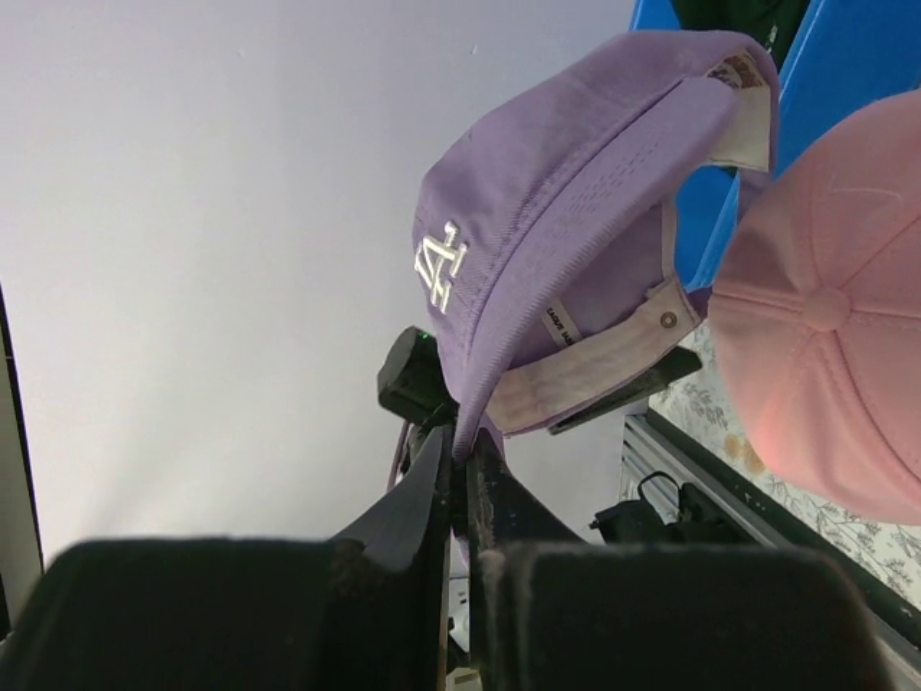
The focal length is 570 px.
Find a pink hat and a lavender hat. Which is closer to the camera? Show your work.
Pink hat: at (816, 291), depth: about 20.0 cm
Lavender hat: at (544, 231), depth: about 17.3 cm
Comparison: 17.3 < 20.0
Answer: lavender hat
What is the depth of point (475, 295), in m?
0.184
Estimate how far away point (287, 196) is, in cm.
79.0
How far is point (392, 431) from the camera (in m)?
0.903
